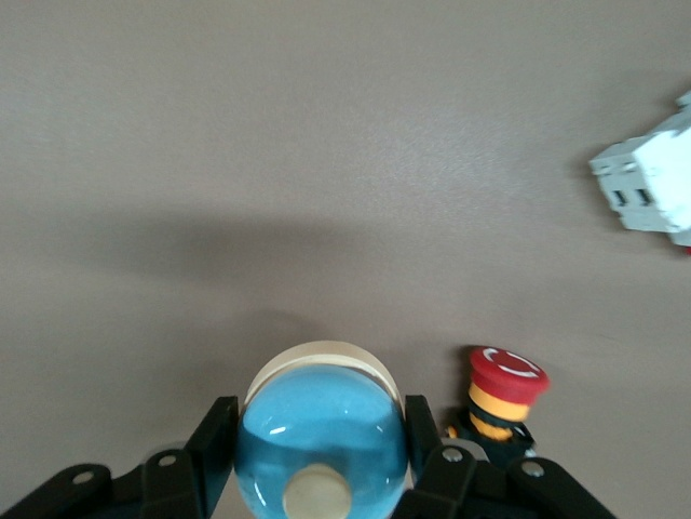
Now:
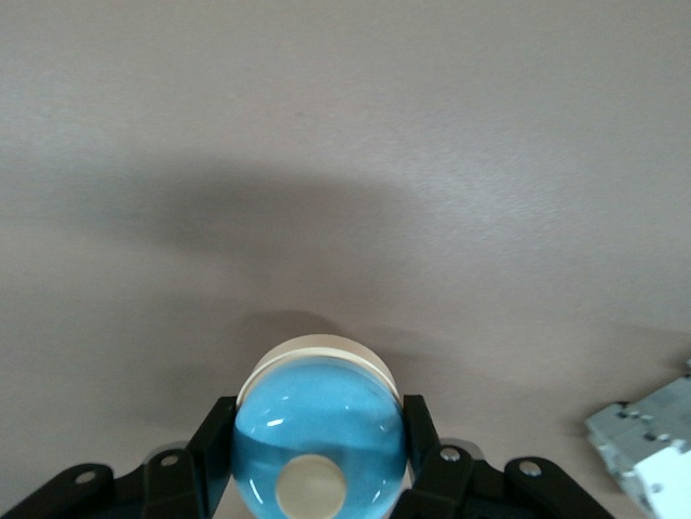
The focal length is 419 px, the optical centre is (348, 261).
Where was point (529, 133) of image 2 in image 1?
out of view
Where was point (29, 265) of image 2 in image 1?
[88, 35]
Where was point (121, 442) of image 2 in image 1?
[172, 202]
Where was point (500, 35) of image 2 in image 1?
out of view
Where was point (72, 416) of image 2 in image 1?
[128, 179]
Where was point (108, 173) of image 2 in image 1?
out of view
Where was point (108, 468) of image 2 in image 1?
on the gripper
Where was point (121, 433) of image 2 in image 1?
[172, 192]
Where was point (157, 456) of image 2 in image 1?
on the gripper
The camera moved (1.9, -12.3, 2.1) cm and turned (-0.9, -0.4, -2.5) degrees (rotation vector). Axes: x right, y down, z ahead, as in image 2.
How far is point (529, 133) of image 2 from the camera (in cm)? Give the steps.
In image 1: out of view, so can't triangulate
Estimated depth ≈ 17.0 cm
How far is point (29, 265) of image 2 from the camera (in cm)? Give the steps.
In image 1: (88, 35)
Lens distortion: small
Without the rotation = (88, 35) rotated by (0.9, 0.4, 2.5) degrees = (100, 16)
Disparity in y = 16 − 265 = -249 px
Pixels from centre = 16 − 261 = -245 px
Depth = (focal length × move down − pixels from centre × move ahead) ÷ disparity = (419 × (-12.3) − (-245) × 2.1) ÷ (-249) = (-5153.7 − (-514.5)) ÷ (-249) = -4639.2 ÷ (-249) = 18.6 cm
